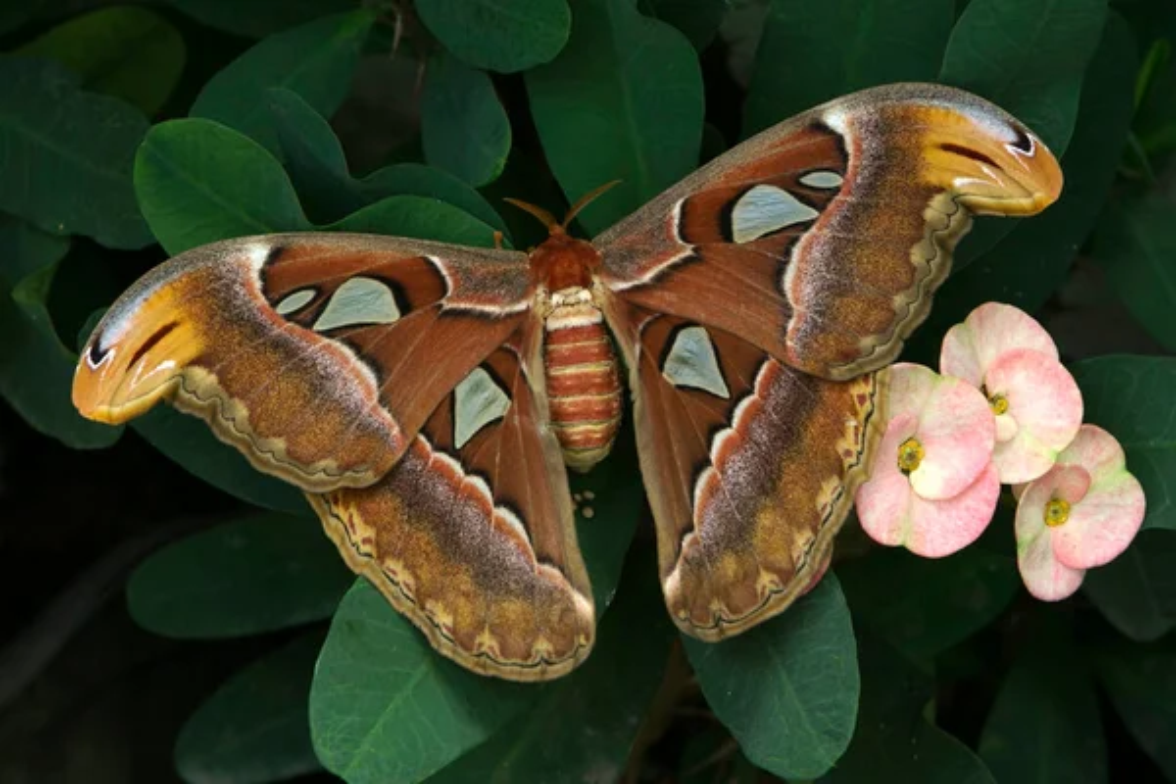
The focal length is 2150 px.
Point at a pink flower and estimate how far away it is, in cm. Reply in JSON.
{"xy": [931, 465], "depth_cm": 46.4}
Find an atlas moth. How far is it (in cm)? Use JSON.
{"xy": [551, 351], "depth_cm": 47.6}
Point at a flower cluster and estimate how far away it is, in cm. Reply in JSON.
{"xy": [998, 447], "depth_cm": 47.3}
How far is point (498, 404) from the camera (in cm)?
47.8
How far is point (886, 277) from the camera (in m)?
0.46
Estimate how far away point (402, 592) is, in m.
0.47
